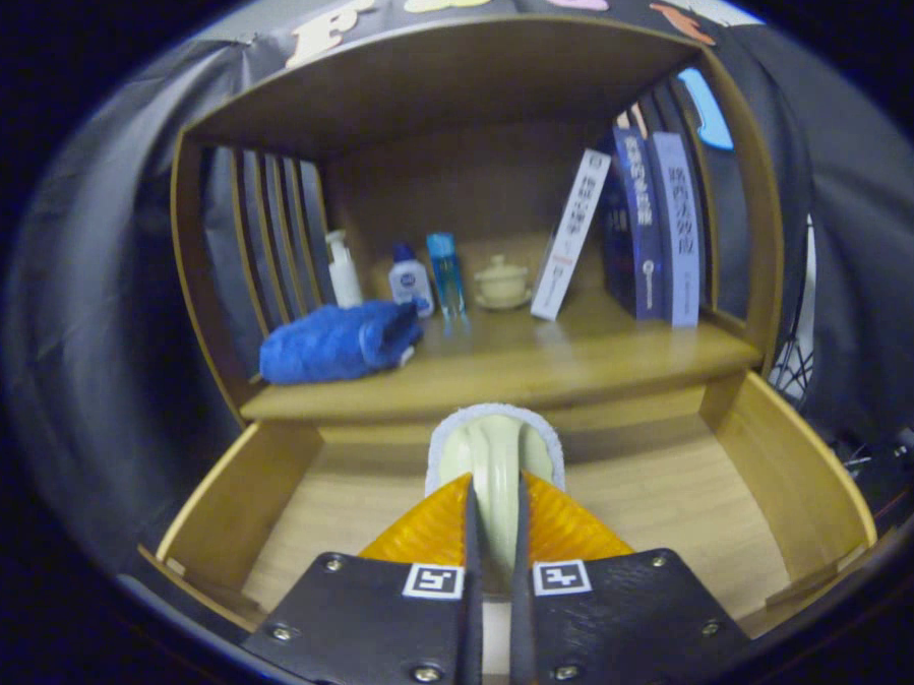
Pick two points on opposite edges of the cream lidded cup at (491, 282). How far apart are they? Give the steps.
True span ≈ 7.7 cm
Edge pixels: (473, 282), (527, 282)
Span in the image = 527 - 473 = 54 px
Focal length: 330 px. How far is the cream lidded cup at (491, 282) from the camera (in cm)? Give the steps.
Distance from the camera = focal length * true span / span in the image = 330 * 7.7 / 54 = 47.1 cm
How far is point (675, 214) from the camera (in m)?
0.28
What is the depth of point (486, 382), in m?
0.28
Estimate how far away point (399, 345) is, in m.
0.35
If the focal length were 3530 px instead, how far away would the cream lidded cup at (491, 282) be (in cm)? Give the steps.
Distance from the camera = focal length * true span / span in the image = 3530 * 7.7 / 54 = 503.4 cm
